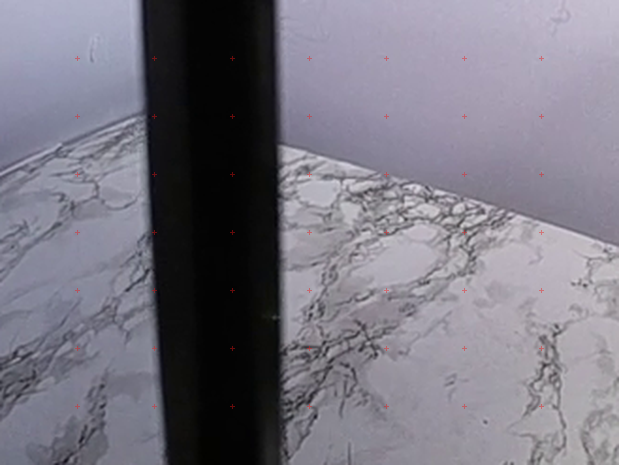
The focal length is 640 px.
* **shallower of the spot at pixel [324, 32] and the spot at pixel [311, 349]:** the spot at pixel [311, 349]
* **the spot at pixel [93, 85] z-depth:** 68 centimetres
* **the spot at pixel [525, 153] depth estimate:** 62 centimetres
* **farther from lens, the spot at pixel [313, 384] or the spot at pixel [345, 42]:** the spot at pixel [345, 42]
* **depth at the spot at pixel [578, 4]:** 53 centimetres
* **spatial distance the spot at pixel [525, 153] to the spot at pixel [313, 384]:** 38 centimetres
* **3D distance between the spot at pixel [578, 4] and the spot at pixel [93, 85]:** 52 centimetres
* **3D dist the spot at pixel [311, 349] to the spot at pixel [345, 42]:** 40 centimetres
